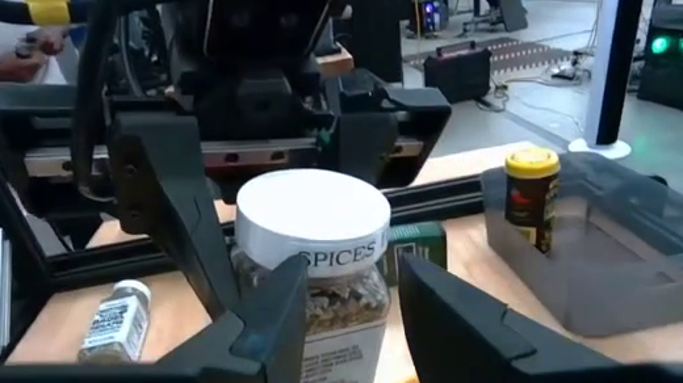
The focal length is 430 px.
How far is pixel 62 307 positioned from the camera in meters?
0.507

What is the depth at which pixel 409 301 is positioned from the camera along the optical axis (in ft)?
0.319

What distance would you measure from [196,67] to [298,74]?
0.139 feet

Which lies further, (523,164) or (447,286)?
(523,164)

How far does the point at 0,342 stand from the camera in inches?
17.53

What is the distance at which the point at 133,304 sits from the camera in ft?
1.413

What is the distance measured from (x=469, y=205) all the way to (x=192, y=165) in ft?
1.579

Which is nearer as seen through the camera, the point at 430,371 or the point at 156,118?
the point at 430,371

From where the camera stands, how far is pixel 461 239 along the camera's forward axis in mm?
528

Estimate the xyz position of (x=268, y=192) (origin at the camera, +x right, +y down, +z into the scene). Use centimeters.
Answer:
(-2.4, 0.0, 13.6)

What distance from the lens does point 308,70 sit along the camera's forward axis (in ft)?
0.598

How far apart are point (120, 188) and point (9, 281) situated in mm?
474

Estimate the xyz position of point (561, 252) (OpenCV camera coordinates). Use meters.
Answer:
(0.238, 0.067, 0.478)

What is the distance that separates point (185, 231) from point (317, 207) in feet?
0.143

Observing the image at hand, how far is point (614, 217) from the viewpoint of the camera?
50.9 cm

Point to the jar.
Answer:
(313, 251)

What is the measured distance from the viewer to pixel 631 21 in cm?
238.2

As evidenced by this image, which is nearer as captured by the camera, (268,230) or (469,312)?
(469,312)
